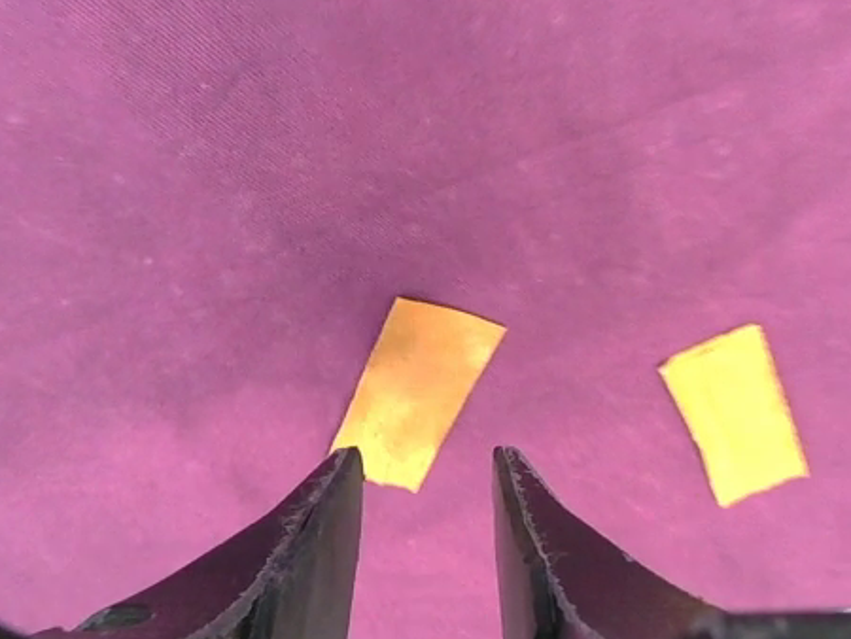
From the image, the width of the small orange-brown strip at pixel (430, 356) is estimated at 1.0in.
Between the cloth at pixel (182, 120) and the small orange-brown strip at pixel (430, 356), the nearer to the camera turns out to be the cloth.
